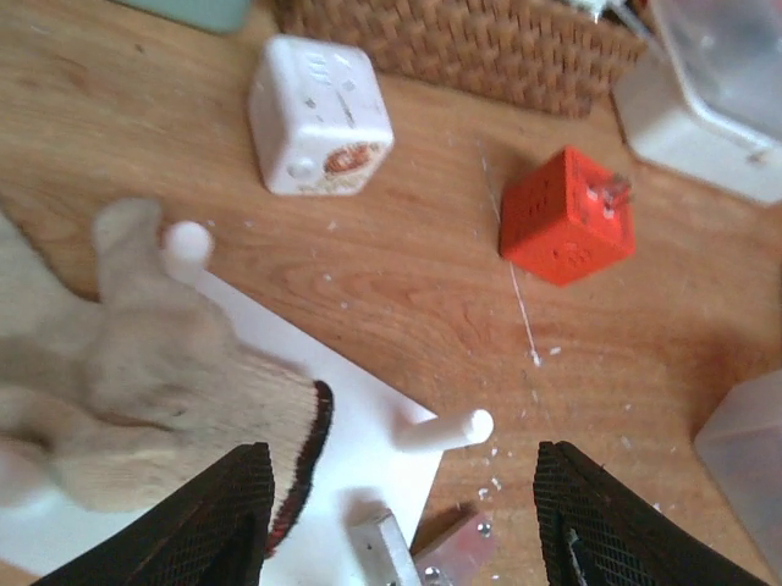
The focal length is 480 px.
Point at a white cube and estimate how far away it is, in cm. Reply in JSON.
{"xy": [320, 116], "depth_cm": 21.8}
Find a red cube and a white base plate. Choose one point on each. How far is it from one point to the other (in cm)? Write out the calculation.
Red cube: at (568, 217), depth: about 27.2 cm
White base plate: at (367, 452), depth: about 21.4 cm
Gap in the image plane: about 16.0 cm
Depth gap = 27.2 - 21.4 = 5.8 cm
Straight-line distance = sqrt(gap in the image plane^2 + depth gap^2) = sqrt(16.0^2 + 5.8^2) = 17.0 cm
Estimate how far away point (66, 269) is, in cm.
19.8
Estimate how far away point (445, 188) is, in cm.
32.0
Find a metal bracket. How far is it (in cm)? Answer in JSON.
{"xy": [452, 556], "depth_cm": 21.9}
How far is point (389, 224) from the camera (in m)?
0.29
